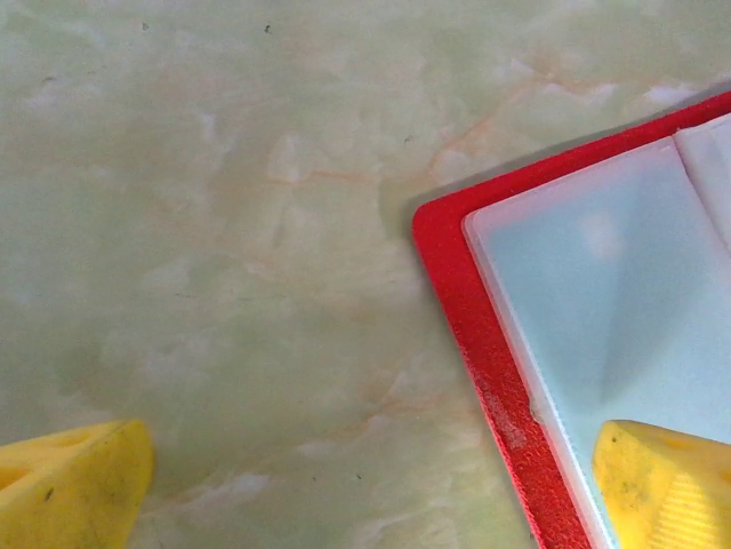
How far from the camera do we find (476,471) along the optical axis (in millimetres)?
105

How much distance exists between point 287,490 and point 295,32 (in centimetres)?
10.8

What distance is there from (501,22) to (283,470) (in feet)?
0.410

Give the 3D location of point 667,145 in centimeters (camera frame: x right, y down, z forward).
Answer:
(8.0, -3.4, 11.8)

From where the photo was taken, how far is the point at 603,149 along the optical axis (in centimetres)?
11.7

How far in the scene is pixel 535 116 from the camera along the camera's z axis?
117 millimetres

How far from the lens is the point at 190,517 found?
9.5 centimetres

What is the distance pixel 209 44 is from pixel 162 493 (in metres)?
0.103

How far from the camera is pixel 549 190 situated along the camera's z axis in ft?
0.370

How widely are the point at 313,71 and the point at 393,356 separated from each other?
0.236 ft

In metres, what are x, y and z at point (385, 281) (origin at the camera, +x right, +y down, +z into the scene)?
(0.005, 0.002, 0.107)

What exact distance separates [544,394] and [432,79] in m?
0.083

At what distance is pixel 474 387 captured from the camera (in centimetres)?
10.7

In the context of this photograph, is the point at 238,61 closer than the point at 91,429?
No

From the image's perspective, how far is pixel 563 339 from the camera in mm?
108

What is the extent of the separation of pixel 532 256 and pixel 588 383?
0.033 meters

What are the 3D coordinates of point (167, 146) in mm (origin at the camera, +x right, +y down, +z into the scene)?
(-46, -29, 103)

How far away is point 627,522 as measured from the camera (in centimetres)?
8.1

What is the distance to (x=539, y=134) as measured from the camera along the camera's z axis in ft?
0.383

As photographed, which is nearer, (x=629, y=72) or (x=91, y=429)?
(x=91, y=429)

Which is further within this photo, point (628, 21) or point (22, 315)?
point (628, 21)
